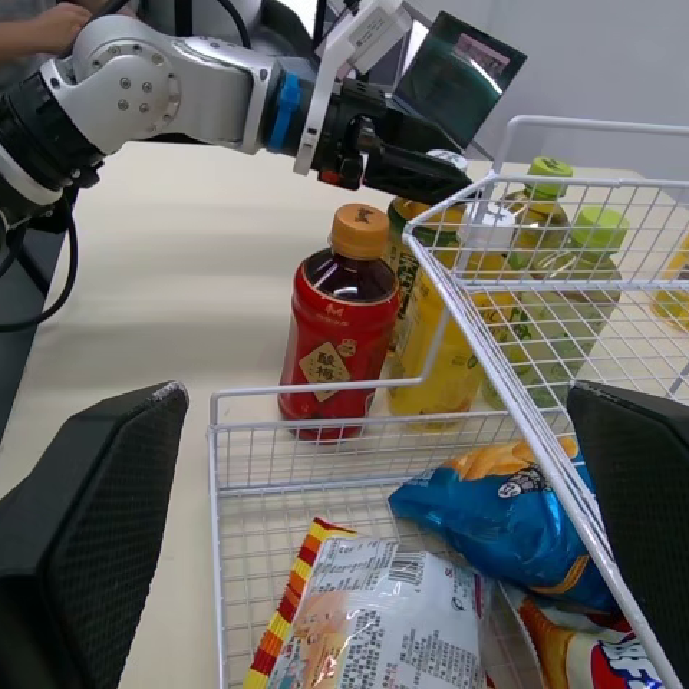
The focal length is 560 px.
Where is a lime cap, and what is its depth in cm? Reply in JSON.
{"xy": [600, 228], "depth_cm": 32.2}
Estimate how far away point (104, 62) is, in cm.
29.7
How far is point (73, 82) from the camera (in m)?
0.306
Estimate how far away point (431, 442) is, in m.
0.373
